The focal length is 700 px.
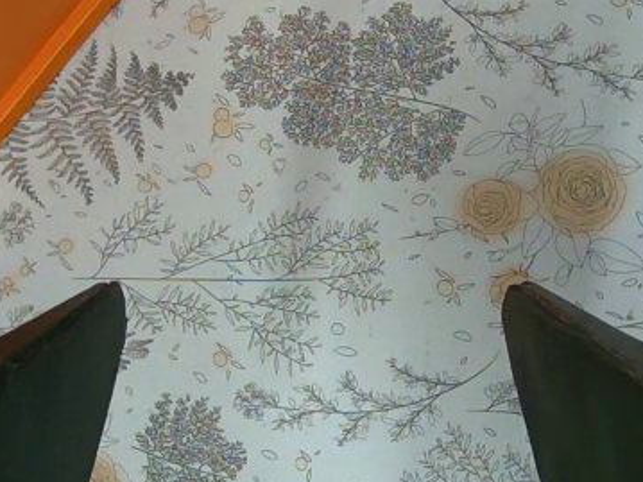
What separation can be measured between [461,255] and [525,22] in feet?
0.381

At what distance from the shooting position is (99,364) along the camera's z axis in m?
0.132

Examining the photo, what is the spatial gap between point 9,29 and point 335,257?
0.201 metres

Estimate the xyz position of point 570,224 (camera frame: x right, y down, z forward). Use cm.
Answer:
(11.4, -0.8, 32.2)

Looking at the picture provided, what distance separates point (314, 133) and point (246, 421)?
14.7 cm

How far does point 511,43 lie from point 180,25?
174mm

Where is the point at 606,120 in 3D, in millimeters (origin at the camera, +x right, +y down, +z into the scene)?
(131, -56, 321)

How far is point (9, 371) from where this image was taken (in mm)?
94

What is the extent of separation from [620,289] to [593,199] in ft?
0.137

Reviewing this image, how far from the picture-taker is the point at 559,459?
0.118m

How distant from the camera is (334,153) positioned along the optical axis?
349 mm

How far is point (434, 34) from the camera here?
34.2cm

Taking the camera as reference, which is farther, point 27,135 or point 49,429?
point 27,135

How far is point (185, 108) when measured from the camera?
0.369 m

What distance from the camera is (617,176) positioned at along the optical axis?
1.044 ft

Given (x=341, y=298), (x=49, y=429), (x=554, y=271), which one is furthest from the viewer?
(x=341, y=298)

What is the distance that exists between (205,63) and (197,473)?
21.0 centimetres

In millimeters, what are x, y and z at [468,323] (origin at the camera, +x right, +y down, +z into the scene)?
(68, 38, 329)

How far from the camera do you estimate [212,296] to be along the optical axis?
1.175 ft

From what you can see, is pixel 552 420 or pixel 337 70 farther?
pixel 337 70

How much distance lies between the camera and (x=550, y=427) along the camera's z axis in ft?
0.404

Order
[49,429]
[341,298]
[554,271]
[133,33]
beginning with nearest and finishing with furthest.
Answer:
[49,429] < [554,271] < [341,298] < [133,33]

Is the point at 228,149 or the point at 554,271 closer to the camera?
the point at 554,271
